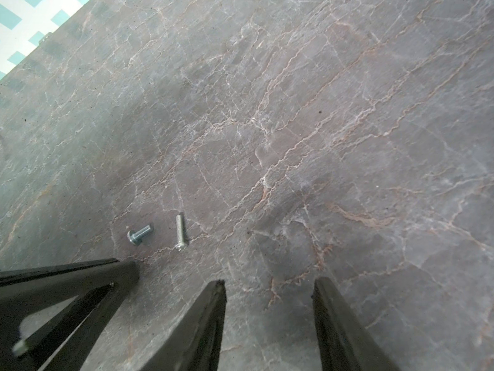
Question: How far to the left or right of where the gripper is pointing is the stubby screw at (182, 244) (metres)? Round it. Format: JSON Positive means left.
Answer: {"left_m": 0.06}

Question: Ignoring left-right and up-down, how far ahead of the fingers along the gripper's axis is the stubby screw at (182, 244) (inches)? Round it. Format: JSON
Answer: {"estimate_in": 2}

